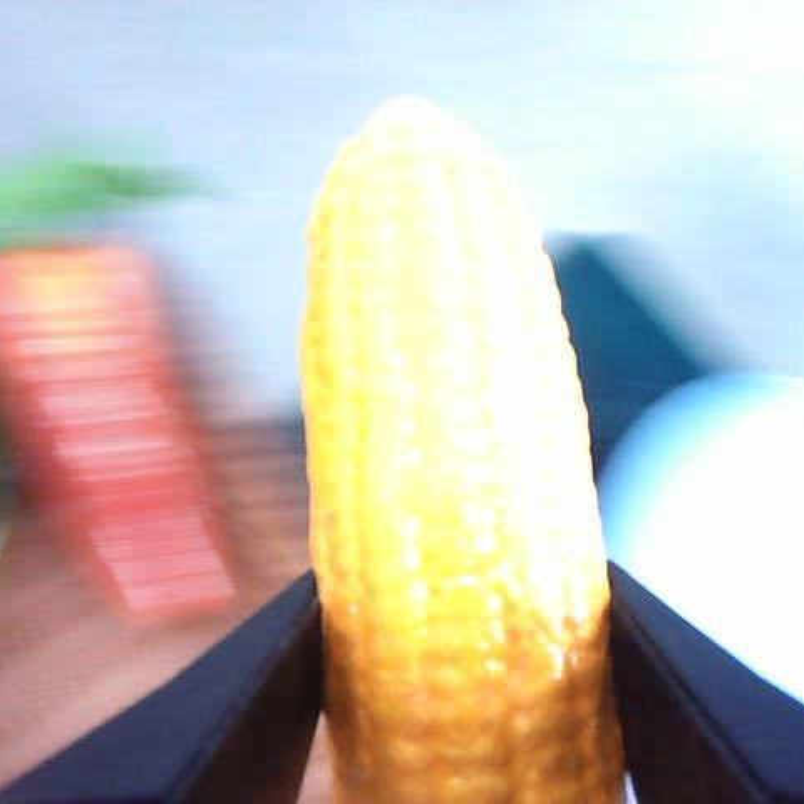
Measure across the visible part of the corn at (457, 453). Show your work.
True span ≈ 3.9 cm
Edges: (307, 465), (588, 444)
Span in the image = √((588 − 307)² + (465 − 444)²) = 282 px
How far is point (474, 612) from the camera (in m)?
0.089
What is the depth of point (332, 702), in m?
0.105
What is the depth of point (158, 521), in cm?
28.1
